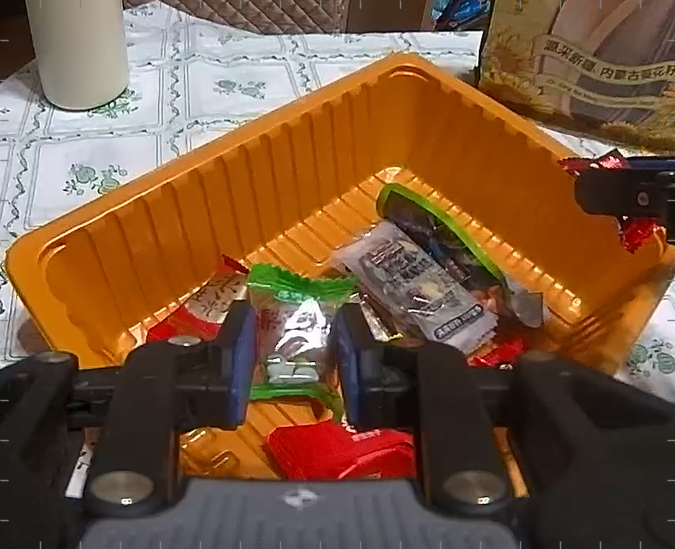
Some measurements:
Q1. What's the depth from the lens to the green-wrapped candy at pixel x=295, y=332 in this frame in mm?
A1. 148 mm

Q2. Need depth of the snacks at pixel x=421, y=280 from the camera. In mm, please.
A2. 308 mm

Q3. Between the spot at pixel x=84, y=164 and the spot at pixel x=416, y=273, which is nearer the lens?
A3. the spot at pixel x=416, y=273

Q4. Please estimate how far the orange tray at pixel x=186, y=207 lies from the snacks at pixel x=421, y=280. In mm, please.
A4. 123 mm

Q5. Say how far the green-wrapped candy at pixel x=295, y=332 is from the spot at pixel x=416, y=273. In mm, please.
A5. 169 mm

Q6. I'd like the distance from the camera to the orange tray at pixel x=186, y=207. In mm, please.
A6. 286 mm

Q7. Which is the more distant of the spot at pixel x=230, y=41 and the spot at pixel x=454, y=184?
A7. the spot at pixel x=230, y=41

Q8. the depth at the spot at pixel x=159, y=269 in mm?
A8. 291 mm

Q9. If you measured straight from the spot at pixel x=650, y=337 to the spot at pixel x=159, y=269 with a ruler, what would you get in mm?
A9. 282 mm

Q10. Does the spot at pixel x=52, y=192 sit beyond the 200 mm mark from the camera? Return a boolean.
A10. true

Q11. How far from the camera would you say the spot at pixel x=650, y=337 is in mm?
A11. 327 mm

